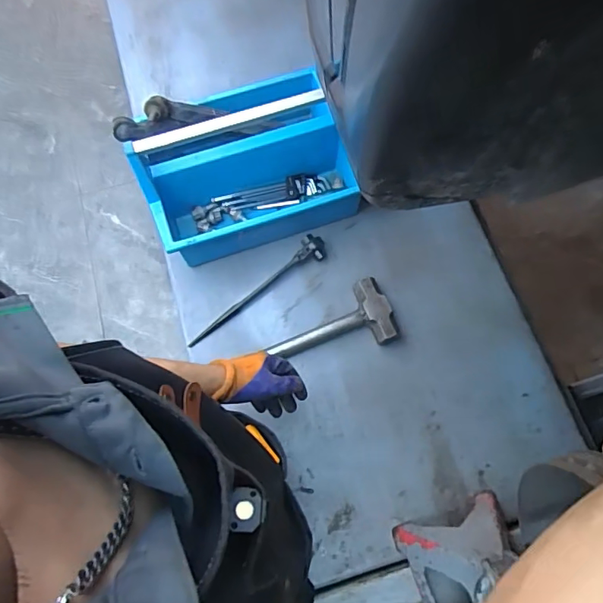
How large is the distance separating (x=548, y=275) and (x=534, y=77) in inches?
79.51

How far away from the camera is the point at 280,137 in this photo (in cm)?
88.3

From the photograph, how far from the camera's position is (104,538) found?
243 millimetres

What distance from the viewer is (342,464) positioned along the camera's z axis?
835 millimetres

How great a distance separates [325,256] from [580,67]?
2.084 ft

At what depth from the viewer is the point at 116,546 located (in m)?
0.247

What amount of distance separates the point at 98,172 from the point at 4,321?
1.765m

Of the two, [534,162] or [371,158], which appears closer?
[371,158]

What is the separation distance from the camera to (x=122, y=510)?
0.873ft

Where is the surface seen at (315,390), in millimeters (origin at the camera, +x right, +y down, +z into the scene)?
(24, 154, 874)

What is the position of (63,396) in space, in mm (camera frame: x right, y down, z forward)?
(-112, 44, 238)

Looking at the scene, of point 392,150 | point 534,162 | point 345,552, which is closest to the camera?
point 392,150

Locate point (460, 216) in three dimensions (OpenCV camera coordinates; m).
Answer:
(0.302, -0.162, 0.963)

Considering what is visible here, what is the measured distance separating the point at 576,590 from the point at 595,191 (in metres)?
2.234

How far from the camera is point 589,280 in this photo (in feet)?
6.766

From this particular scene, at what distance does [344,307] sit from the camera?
92.3cm

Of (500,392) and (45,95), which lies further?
(45,95)

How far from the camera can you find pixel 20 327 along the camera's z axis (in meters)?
0.251

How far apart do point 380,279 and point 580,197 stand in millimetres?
1636

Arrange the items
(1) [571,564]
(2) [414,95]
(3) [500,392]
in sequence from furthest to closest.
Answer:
(3) [500,392]
(2) [414,95]
(1) [571,564]

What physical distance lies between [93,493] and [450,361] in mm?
712

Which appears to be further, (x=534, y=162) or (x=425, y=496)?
(x=425, y=496)

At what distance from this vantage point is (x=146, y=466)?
25.2 cm
